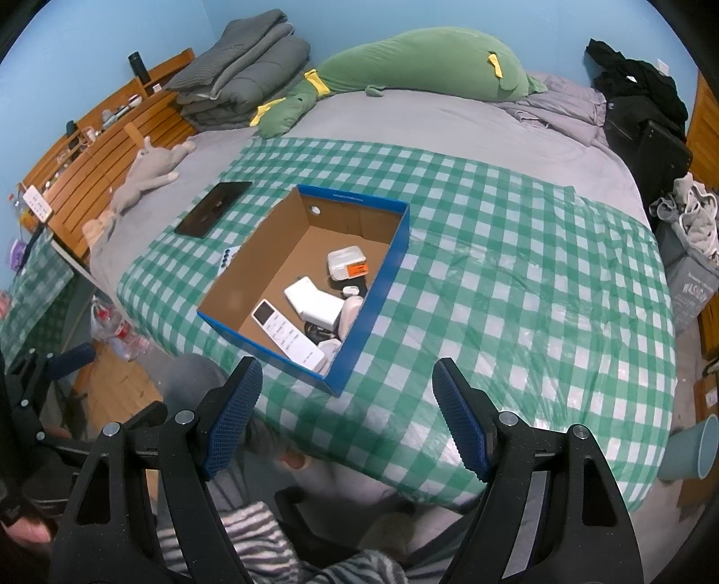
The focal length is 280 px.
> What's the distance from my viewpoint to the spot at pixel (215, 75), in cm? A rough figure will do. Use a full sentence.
Seen from the camera, the spot at pixel (215, 75) lies at a depth of 73 cm.
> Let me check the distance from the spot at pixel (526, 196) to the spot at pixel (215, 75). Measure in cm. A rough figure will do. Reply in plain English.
Straight-line distance, the spot at pixel (526, 196) to the spot at pixel (215, 75): 115 cm.
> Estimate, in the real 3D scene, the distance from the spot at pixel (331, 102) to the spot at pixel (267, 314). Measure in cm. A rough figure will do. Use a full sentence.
The spot at pixel (331, 102) and the spot at pixel (267, 314) are 93 cm apart.
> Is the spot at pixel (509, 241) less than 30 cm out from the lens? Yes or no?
no
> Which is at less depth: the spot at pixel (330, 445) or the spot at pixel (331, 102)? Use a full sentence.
Between the spot at pixel (330, 445) and the spot at pixel (331, 102), the one more in the foreground is the spot at pixel (330, 445).
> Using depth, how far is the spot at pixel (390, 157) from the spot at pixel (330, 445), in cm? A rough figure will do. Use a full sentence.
The spot at pixel (390, 157) and the spot at pixel (330, 445) are 65 cm apart.
